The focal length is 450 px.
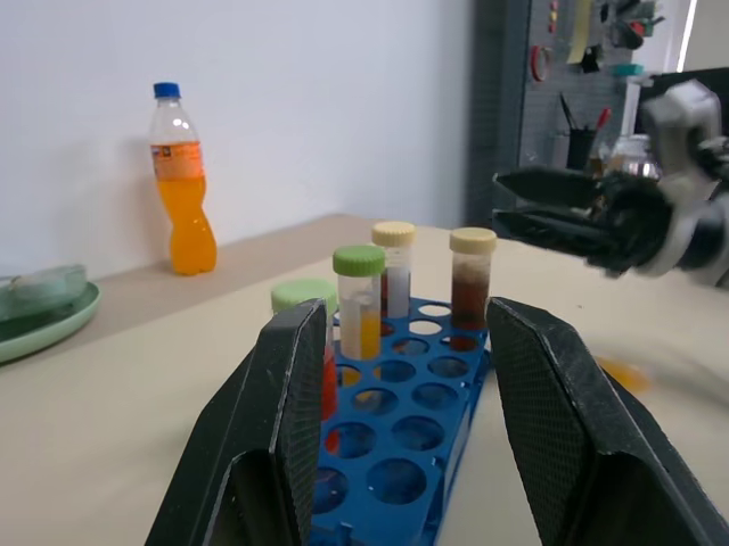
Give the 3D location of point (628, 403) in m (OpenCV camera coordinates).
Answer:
(0.038, 0.019, 0.065)

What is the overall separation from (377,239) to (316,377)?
0.858ft

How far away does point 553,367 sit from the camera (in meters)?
0.070

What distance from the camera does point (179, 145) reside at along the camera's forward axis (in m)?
0.549

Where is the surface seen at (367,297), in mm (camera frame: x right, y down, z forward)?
(1, 14, 289)

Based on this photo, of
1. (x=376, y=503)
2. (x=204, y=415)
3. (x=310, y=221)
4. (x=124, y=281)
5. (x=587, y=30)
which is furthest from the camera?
(x=587, y=30)

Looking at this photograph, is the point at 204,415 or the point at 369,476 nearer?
the point at 204,415

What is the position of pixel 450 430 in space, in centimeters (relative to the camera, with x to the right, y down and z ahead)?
(4.5, 8.2, 23.5)

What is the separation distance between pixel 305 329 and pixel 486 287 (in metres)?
0.273

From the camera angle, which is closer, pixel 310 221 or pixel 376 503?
pixel 376 503

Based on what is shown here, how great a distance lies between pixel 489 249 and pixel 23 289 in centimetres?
40.3

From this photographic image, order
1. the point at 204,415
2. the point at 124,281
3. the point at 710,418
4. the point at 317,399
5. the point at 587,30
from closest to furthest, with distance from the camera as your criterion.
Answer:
1. the point at 204,415
2. the point at 317,399
3. the point at 710,418
4. the point at 124,281
5. the point at 587,30

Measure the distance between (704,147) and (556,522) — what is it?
26.8 cm

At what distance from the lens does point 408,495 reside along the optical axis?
0.674 ft

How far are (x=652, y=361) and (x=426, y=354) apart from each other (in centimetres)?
21.0

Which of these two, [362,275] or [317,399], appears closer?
[317,399]

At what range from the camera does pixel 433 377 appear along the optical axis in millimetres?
281

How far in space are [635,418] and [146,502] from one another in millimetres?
268

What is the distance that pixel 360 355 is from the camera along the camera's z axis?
304mm

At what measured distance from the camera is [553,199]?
32.6 centimetres

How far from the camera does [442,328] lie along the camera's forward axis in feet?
1.132

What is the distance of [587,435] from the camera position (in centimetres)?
6.1

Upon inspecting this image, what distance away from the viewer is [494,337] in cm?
10.0
